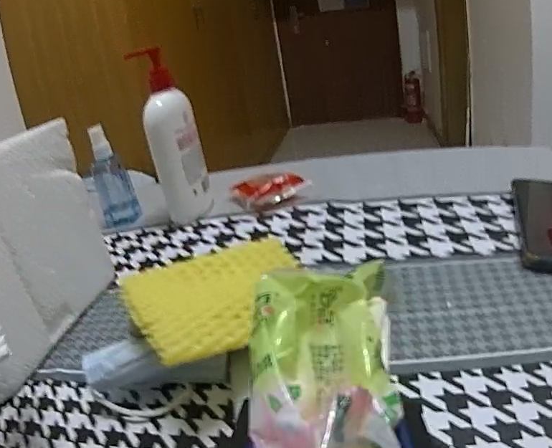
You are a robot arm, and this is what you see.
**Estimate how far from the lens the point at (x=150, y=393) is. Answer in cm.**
about 25.6 cm

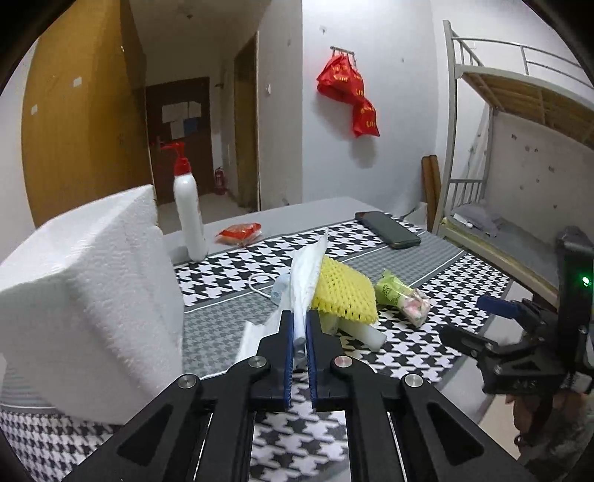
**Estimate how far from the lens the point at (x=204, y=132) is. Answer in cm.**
about 306.2 cm

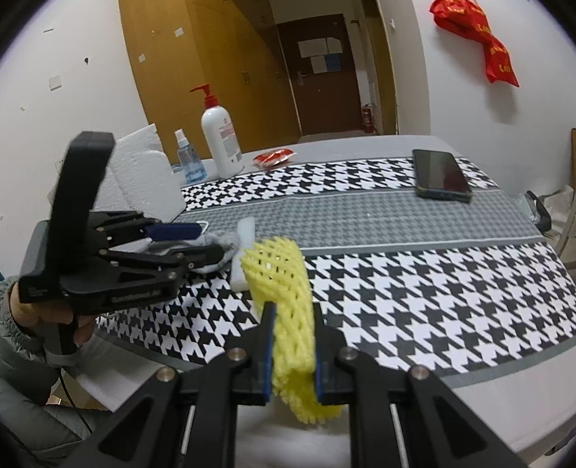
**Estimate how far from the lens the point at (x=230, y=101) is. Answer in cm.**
about 153.8 cm

